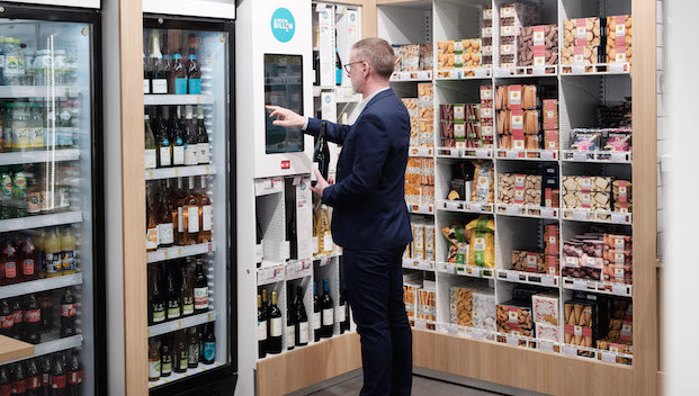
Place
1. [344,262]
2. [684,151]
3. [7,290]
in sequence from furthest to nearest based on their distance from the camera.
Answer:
[344,262], [7,290], [684,151]

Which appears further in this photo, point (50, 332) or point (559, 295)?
point (559, 295)

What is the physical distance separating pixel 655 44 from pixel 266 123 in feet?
7.45

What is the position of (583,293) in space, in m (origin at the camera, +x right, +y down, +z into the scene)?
(1.50, 0.61, 4.81)

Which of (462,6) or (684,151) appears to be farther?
(462,6)

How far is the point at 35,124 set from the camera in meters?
3.77

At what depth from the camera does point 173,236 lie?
447 cm

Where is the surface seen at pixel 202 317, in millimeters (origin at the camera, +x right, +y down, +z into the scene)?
(-886, 721, 4499)

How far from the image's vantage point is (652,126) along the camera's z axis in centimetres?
420

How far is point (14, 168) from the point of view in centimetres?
377

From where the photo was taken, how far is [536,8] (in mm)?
5088

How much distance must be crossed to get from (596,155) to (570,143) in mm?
312

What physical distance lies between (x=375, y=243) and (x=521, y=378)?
1.56 metres

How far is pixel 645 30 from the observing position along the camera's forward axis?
13.7 ft

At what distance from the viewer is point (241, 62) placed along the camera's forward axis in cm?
453

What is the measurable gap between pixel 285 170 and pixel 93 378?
1624 millimetres

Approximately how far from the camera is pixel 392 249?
13.7ft

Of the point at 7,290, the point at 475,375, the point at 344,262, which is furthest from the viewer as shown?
the point at 475,375

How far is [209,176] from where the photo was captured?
15.1 feet

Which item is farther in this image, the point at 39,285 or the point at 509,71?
the point at 509,71

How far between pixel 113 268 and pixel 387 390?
1.65 metres

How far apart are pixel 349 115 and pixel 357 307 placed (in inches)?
62.9

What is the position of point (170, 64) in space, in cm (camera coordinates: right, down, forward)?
(-104, -78, 437)
